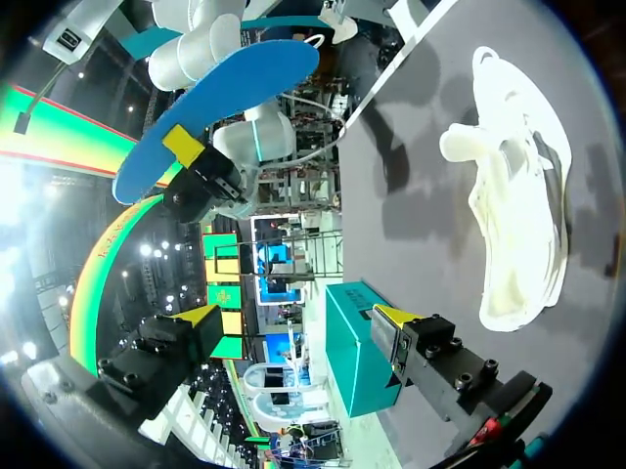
Of pixel 381,399 and pixel 344,277, is the latter farther from the camera?
yes
Of pixel 188,189 and pixel 251,311, is the latter farther from the camera?
yes
Of pixel 412,203 and pixel 464,304, is the latter farther from the camera?
no
So is pixel 202,177 further from the camera than 12 centimeters, would you say?
yes
So how far is pixel 188,189 from pixel 412,203?
roughly 42.0 centimeters
